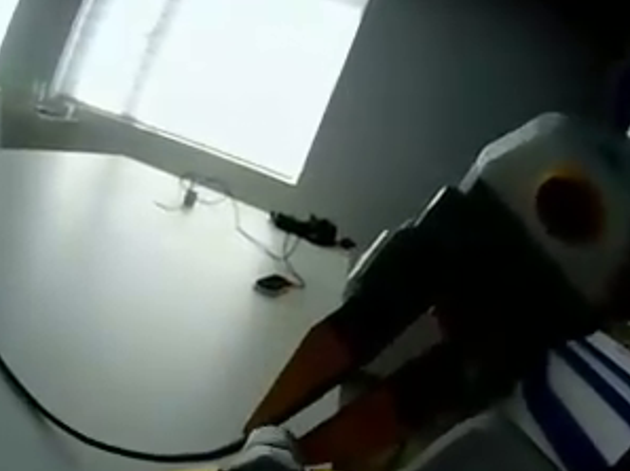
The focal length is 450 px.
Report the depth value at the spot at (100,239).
0.80 m
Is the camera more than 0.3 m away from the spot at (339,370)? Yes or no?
no
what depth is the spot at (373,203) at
2.38 m
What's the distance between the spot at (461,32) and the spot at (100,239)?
2.21 m
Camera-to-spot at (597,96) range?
2.12 m
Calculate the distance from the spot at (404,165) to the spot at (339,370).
2.28 m
